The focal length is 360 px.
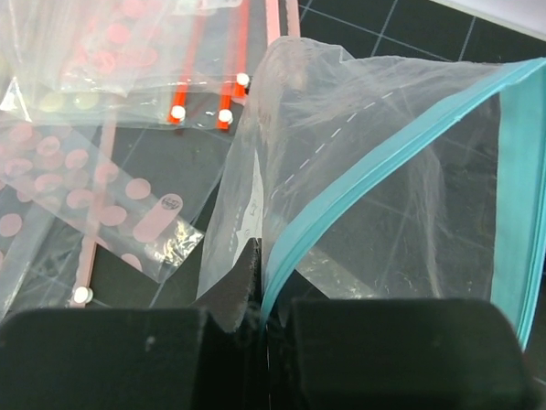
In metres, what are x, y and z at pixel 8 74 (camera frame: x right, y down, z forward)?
(-0.291, -0.144, 0.392)

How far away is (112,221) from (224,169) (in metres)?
0.129

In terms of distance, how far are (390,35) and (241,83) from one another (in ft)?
0.683

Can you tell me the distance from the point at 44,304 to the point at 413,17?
0.554 meters

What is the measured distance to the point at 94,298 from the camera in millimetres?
361

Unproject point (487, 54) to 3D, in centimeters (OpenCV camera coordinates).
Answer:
(27.6, -19.3, 45.8)

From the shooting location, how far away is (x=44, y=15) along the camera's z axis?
39.9 cm

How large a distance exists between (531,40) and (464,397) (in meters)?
0.588

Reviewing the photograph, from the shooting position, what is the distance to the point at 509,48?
0.461m

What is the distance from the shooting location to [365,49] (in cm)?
45.5

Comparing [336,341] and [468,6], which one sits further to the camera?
[468,6]

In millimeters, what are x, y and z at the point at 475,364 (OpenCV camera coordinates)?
(18, 14, 31)

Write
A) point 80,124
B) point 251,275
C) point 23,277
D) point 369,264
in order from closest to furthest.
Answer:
1. point 251,275
2. point 369,264
3. point 23,277
4. point 80,124

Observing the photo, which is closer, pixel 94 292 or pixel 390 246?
pixel 390 246

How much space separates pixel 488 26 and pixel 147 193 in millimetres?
482

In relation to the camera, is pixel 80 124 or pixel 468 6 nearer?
pixel 80 124

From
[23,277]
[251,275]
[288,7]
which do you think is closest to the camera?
[251,275]

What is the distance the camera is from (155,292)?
36.5 centimetres

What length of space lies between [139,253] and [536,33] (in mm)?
565

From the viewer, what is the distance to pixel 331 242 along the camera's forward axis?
0.273 metres

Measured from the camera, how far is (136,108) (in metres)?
0.409

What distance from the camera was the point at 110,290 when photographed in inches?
14.31

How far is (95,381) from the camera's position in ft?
0.098
